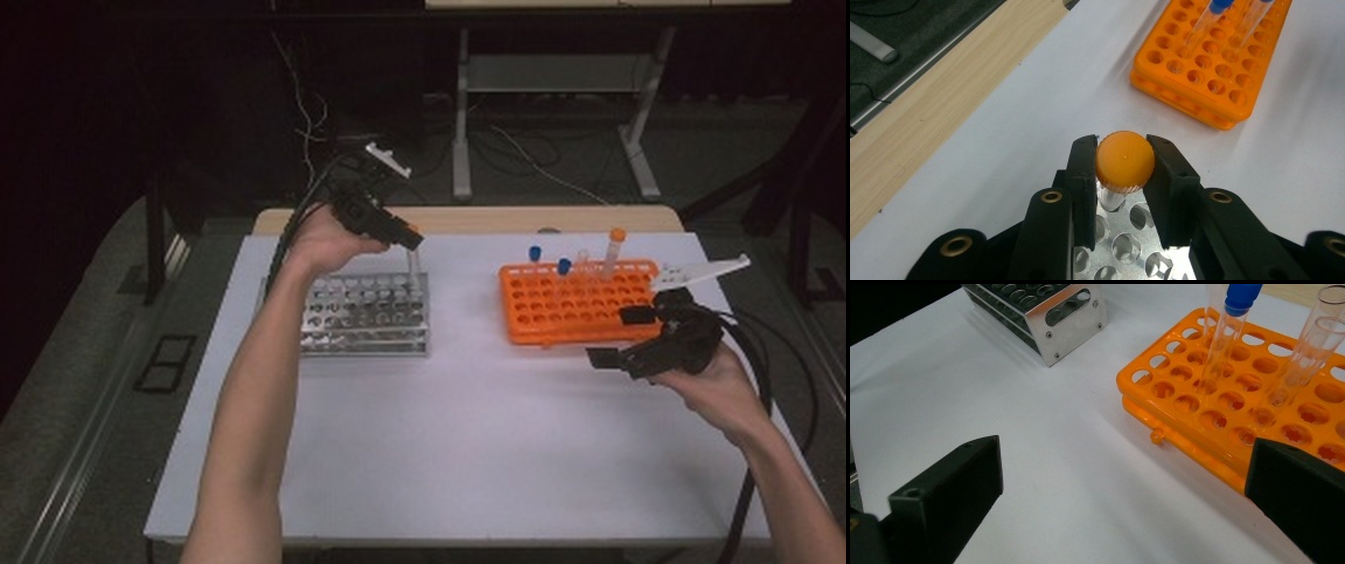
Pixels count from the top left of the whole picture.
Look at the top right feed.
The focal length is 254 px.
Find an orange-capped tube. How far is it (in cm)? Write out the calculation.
Location: (1124, 167)
Endpoints: (1125, 131), (1125, 195)
Apparent size = 195 - 131 = 64 px
Physical size: about 2.2 cm
Distance = focal length * physical size / apparent size = 254 * 2.2 / 64 = 8.7 cm
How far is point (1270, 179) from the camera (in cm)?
26.7
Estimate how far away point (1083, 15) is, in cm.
33.1
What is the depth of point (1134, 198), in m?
0.177
